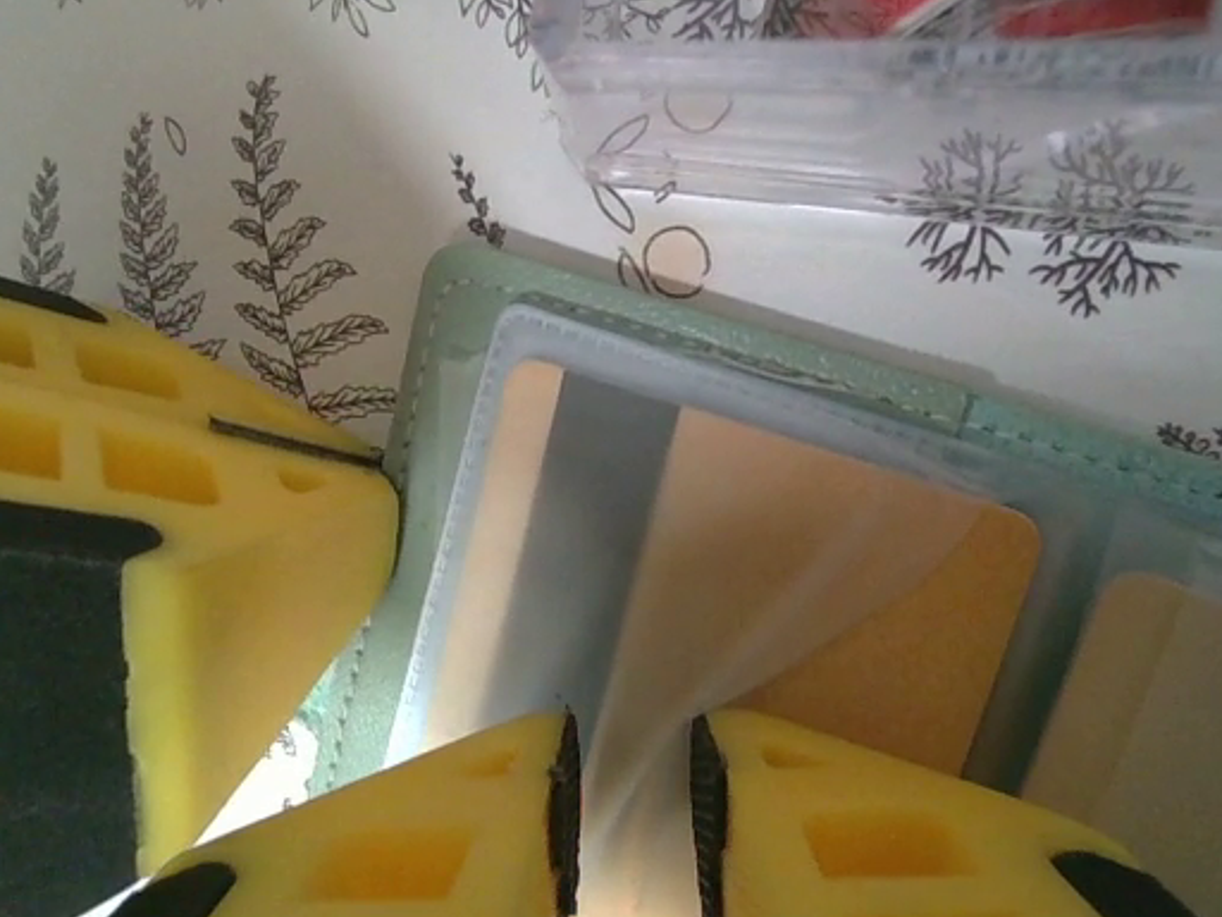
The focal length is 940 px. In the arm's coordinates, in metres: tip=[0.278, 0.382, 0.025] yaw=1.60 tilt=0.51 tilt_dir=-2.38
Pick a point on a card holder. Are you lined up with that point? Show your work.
Card holder: pixel (452, 340)
Spot straight below the gripper: (655, 730)
Offset right in the image ~ -0.025 m
Offset up in the image ~ 0.041 m
Image right, in the arm's axes = (cos(yaw), sin(yaw)) = (cos(1.60), sin(1.60)) = (-0.029, 1.000)
Image up, in the arm's axes = (-sin(yaw), cos(yaw)) = (-1.000, -0.029)
Move = offset right * image right + offset up * image up = -0.025 * (-0.029, 1.000) + 0.041 * (-1.000, -0.029) = (-0.040, -0.026) m
Target = tip + move = (0.278, 0.382) + (-0.040, -0.026) = (0.238, 0.356) m
Distance to move = sqrt((-0.040)**2 + (-0.026)**2) = 0.048 m
Lined up (within 0.02 m)? 0.048 >= 0.02, so no
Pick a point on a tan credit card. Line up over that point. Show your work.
Tan credit card: pixel (905, 614)
Spot straight below the gripper: (655, 730)
Offset right in the image ~ 0.025 m
Offset up in the image ~ 0.014 m
Image right, in the arm's axes = (cos(yaw), sin(yaw)) = (cos(1.60), sin(1.60)) = (-0.029, 1.000)
Image up, in the arm's axes = (-sin(yaw), cos(yaw)) = (-1.000, -0.029)
Move = offset right * image right + offset up * image up = 0.025 * (-0.029, 1.000) + 0.014 * (-1.000, -0.029) = (-0.015, 0.025) m
Target = tip + move = (0.278, 0.382) + (-0.015, 0.025) = (0.263, 0.407) m
Distance to move = sqrt((-0.015)**2 + 0.025**2) = 0.029 m
Lined up before the move (within 0.02 m)? 0.029 >= 0.02, so no
